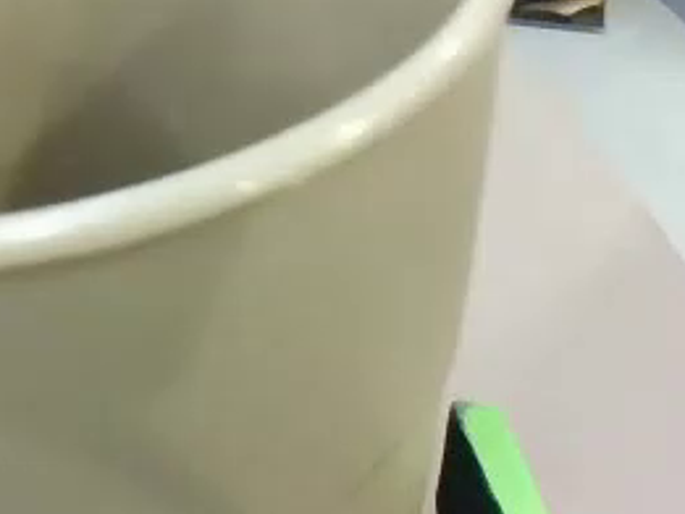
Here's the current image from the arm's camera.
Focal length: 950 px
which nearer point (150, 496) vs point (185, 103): point (150, 496)
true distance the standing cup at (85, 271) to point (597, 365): 8 in
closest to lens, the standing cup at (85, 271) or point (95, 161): the standing cup at (85, 271)
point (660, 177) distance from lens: 67 in
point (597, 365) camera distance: 10 in
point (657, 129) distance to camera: 71 in
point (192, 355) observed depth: 2 in
